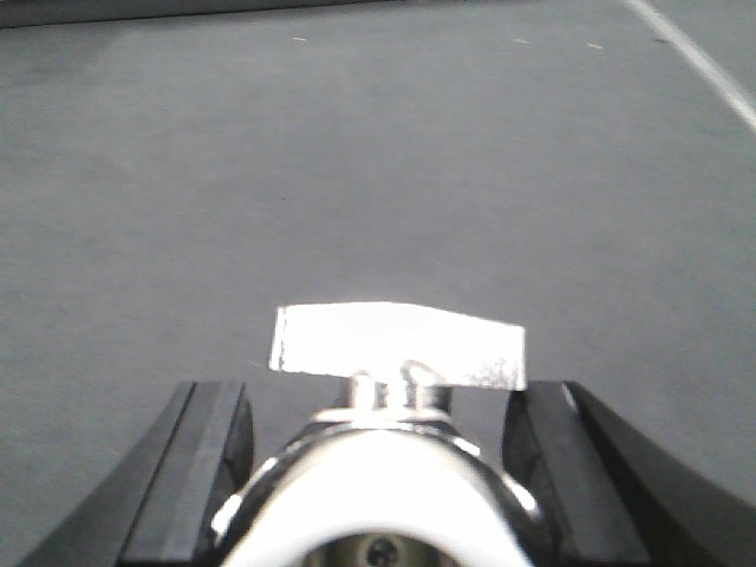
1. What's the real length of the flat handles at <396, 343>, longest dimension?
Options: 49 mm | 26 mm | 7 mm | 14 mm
49 mm
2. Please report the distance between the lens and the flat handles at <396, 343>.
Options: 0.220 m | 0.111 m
0.111 m
